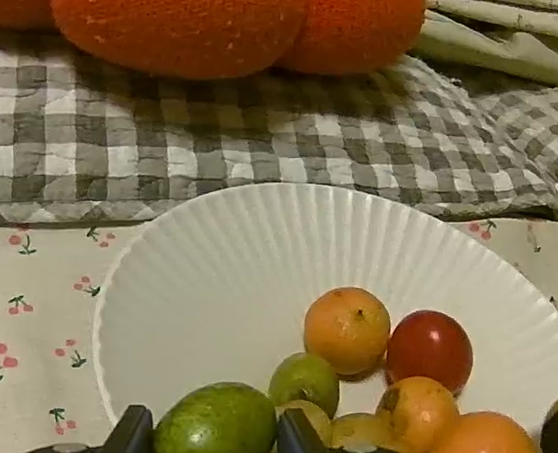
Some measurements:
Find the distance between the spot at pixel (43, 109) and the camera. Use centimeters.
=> 28.7cm
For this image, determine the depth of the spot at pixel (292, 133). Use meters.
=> 0.346m
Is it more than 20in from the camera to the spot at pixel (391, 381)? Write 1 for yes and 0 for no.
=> 0
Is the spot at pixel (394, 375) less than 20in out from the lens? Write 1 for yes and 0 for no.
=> 1
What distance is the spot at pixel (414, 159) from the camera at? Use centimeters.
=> 37.4cm
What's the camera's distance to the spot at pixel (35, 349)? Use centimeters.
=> 22.2cm
